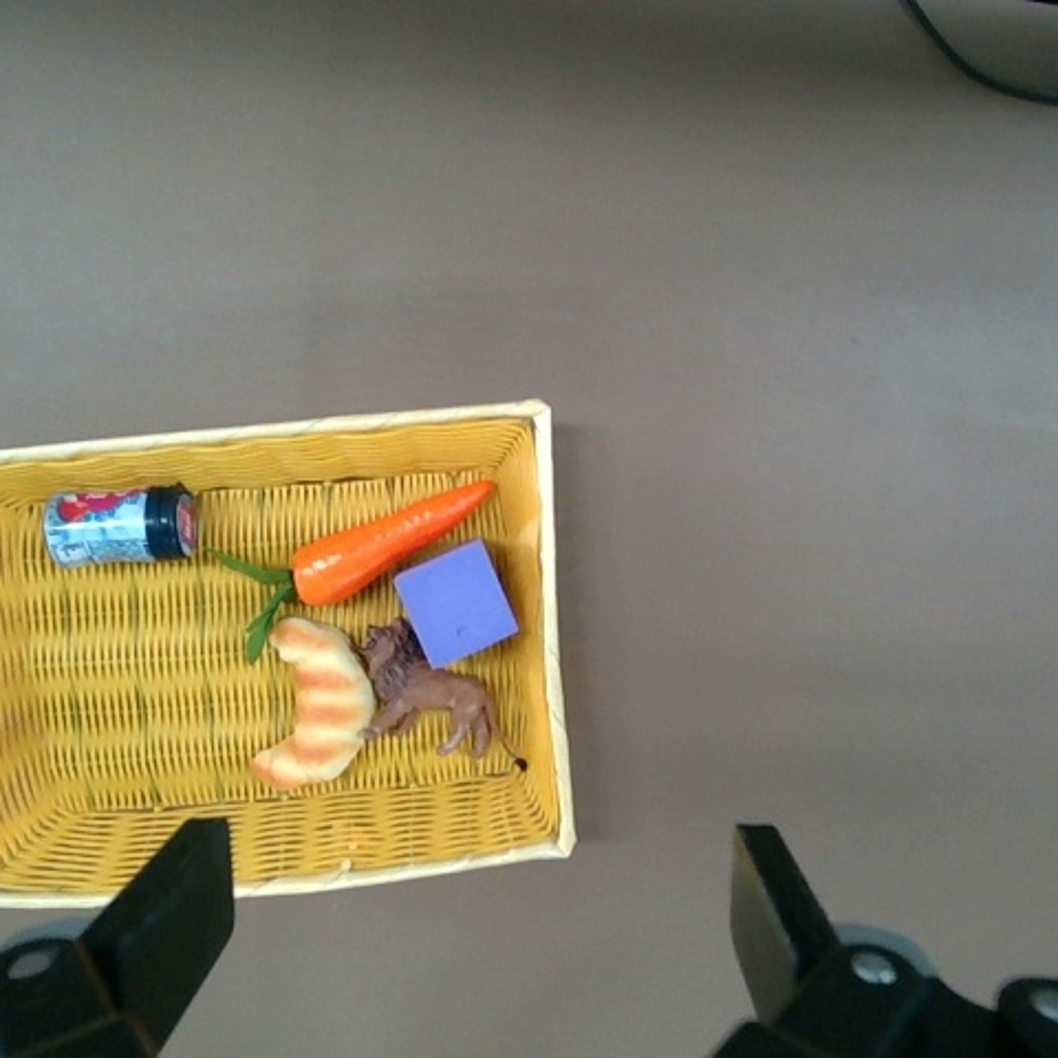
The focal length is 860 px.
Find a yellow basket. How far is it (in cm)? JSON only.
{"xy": [104, 710], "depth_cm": 57.4}
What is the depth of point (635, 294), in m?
0.585
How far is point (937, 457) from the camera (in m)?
0.607
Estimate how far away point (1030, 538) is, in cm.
61.5
